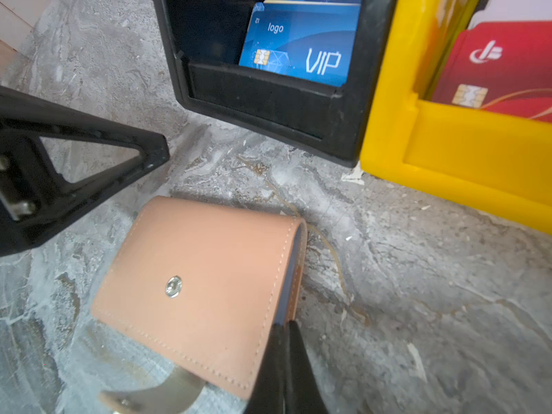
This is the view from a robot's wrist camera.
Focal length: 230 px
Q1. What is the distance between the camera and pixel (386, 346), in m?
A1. 0.100 m

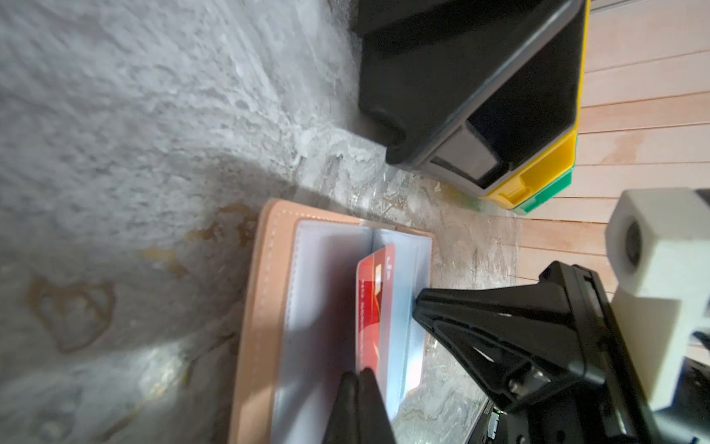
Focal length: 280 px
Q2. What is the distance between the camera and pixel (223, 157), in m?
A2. 0.083 m

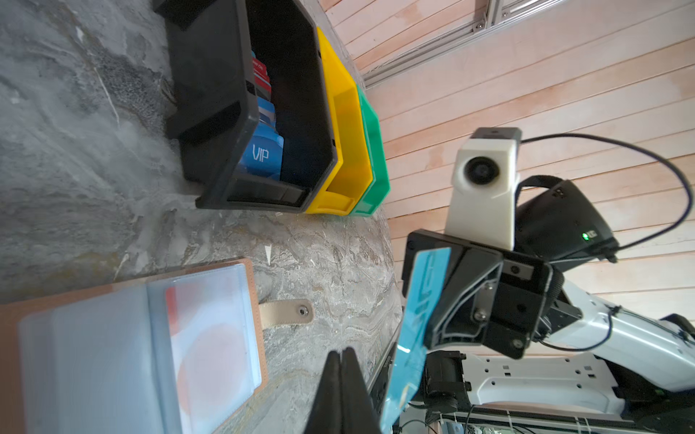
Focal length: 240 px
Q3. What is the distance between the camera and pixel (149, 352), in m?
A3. 0.136 m

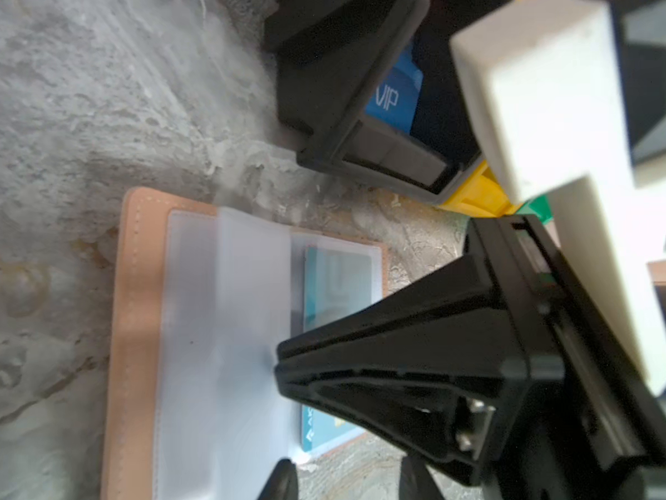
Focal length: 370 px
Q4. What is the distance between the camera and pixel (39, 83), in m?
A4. 0.111 m

